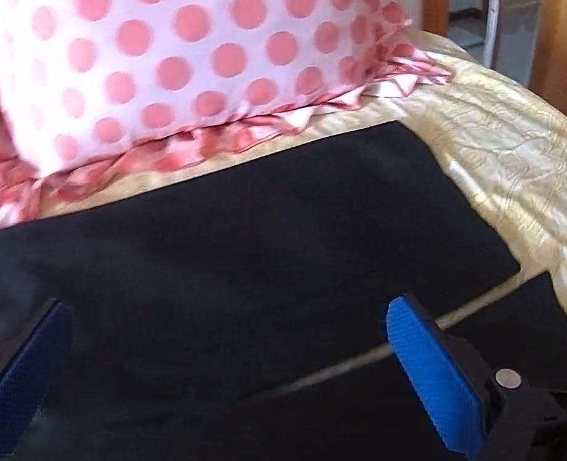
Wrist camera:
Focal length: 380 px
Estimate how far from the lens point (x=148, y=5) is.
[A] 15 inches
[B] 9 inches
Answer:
B
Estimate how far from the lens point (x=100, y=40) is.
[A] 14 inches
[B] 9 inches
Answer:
B
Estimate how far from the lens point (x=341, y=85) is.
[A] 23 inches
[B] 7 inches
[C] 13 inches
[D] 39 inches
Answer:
C
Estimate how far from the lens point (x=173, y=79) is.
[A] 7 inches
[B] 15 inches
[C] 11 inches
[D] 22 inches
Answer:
C
